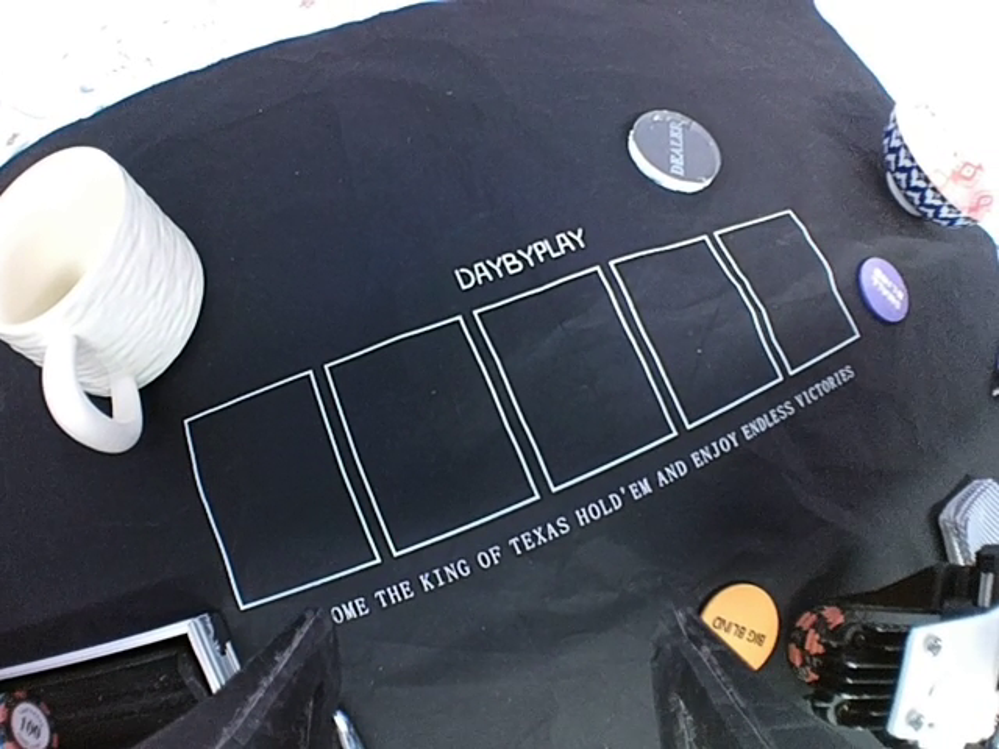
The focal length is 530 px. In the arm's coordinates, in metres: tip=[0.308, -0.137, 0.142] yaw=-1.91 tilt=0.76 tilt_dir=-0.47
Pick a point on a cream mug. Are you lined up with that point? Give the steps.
Cream mug: pixel (102, 280)
Spot straight below the gripper: (461, 578)
Error right in the image ≈ -0.147 m
Error up in the image ≈ 0.105 m
Image right, in the arm's axes = (cos(yaw), sin(yaw)) = (cos(-1.91), sin(-1.91)) = (-0.333, -0.943)
Image up, in the arm's axes = (-sin(yaw), cos(yaw)) = (0.943, -0.333)
Move = error right × image right + error up × image up = -0.147 × (-0.333, -0.943) + 0.105 × (0.943, -0.333) = (0.148, 0.104) m
New position = tip + move = (0.308, -0.137) + (0.148, 0.104) = (0.456, -0.033) m
Length of the move = √(0.148² + 0.104²) = 0.181 m
Lined up (within 0.02 m)? 0.181 ≥ 0.02, so no
